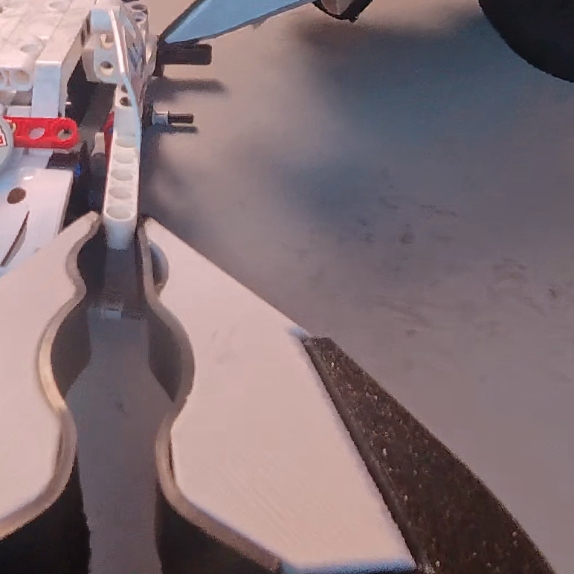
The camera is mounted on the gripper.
Judging by depth only, is the truck near (5, 53) nearer to the viewer than the point at (465, 445)?
(A) Yes
(B) No
Answer: (A) Yes
Which is farther away in this picture, the point at (487, 536) or the point at (422, 343)?
(A) the point at (487, 536)
(B) the point at (422, 343)
Answer: (B) the point at (422, 343)
As seen in the photo, which lies farther from the camera: the point at (243, 13) or the point at (250, 320)?
(A) the point at (250, 320)
(B) the point at (243, 13)
Answer: (B) the point at (243, 13)
